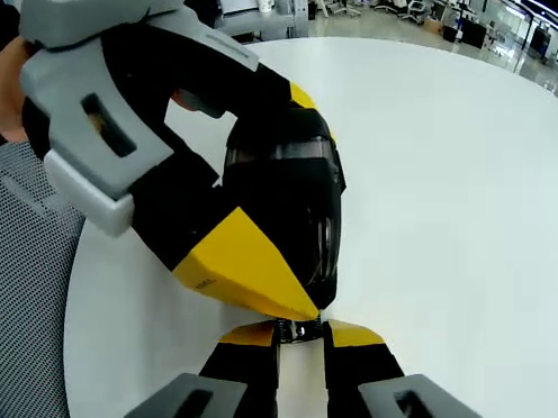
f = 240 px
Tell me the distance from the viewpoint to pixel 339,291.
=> Roughly 0.130 metres from the viewpoint.
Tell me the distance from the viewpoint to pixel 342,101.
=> Roughly 0.232 metres from the viewpoint.
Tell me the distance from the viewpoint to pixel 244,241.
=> Roughly 0.064 metres from the viewpoint.
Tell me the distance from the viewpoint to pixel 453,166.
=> Roughly 0.171 metres from the viewpoint.
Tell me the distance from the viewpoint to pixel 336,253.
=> Roughly 0.089 metres from the viewpoint.
